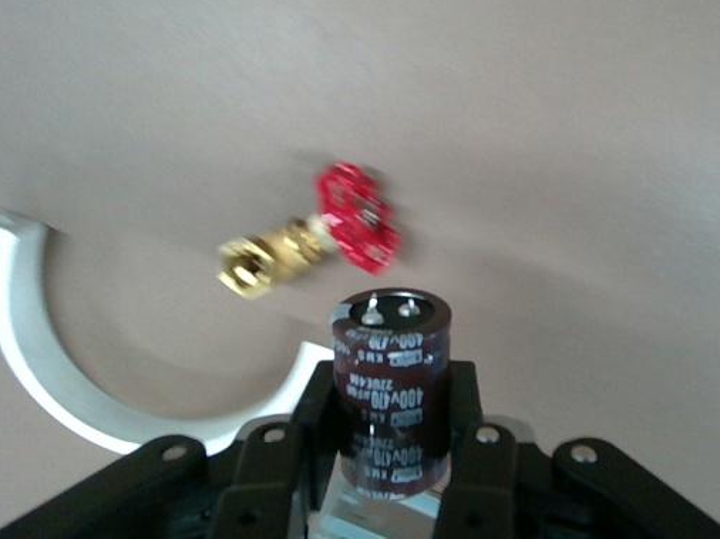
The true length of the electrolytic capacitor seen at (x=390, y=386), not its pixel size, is 0.052 metres.
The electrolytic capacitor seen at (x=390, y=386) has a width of 0.027 metres.
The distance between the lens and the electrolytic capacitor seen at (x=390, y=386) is 0.129 metres.
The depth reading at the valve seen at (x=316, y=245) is 0.247 metres.
